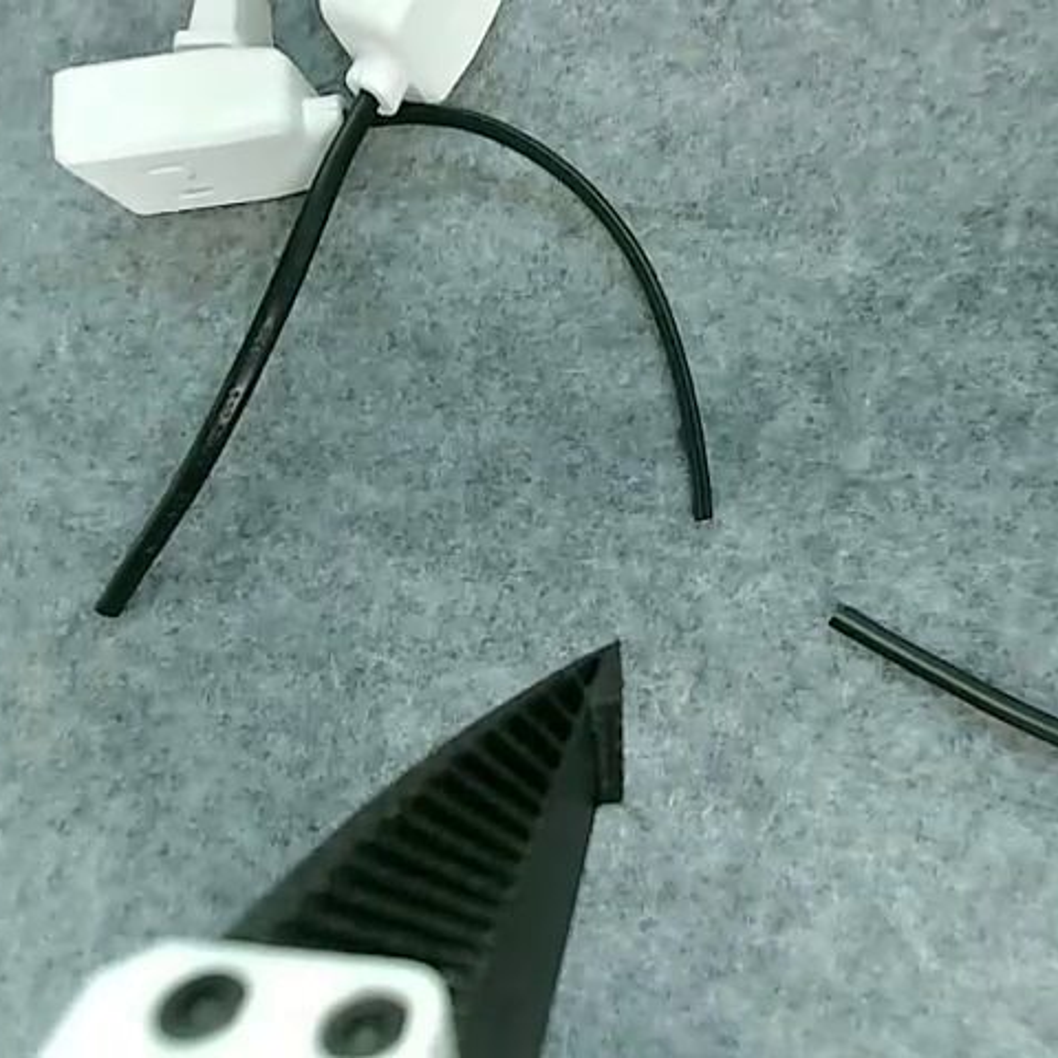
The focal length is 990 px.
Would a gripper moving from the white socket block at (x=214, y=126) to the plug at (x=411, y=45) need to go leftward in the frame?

no

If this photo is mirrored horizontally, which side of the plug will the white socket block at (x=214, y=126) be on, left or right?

right

